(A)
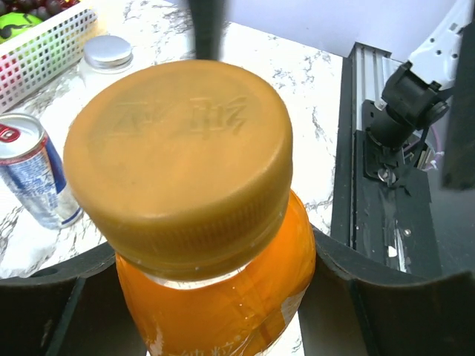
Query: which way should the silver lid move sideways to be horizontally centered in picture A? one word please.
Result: right
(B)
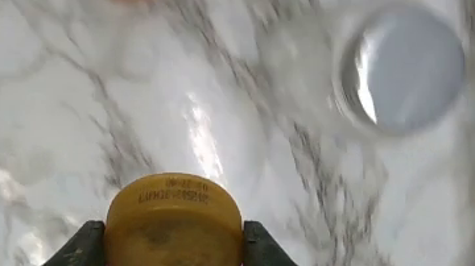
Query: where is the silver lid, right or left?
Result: right
